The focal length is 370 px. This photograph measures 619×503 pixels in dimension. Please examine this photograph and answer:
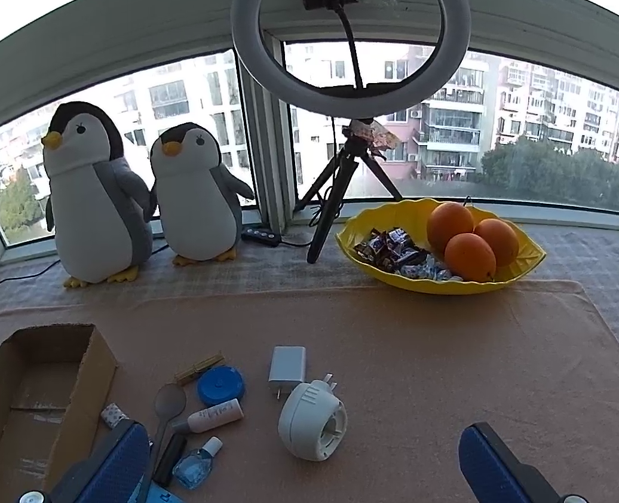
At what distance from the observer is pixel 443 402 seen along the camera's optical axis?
0.331m

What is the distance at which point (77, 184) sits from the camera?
1.545ft

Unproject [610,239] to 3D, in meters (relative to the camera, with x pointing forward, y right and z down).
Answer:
(0.592, 0.634, -0.061)

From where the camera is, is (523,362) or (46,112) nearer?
(523,362)

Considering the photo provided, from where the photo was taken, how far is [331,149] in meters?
0.593

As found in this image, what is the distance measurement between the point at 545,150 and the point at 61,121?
0.823 meters

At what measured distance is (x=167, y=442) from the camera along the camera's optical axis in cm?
30.6

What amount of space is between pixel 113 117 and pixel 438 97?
21.03 inches

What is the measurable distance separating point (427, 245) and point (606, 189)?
1.632 ft

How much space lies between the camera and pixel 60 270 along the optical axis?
59.8cm

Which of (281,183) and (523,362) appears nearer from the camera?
(523,362)

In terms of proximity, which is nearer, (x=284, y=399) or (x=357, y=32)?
(x=284, y=399)

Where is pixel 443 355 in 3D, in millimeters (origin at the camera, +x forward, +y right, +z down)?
(381, 150, 112)

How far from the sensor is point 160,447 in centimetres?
29.9

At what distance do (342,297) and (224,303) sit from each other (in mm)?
155

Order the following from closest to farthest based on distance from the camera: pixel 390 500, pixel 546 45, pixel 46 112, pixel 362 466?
pixel 390 500 < pixel 362 466 < pixel 546 45 < pixel 46 112

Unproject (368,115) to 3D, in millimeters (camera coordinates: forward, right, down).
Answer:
(439, 73, -172)

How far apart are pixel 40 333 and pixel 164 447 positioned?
0.235 meters

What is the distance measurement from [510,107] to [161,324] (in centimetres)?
65.7

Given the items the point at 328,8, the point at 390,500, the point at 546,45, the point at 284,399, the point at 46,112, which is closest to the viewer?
the point at 390,500

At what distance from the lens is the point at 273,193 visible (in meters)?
0.579

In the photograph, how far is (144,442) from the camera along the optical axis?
0.094 meters

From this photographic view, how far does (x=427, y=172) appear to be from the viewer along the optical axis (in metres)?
0.621
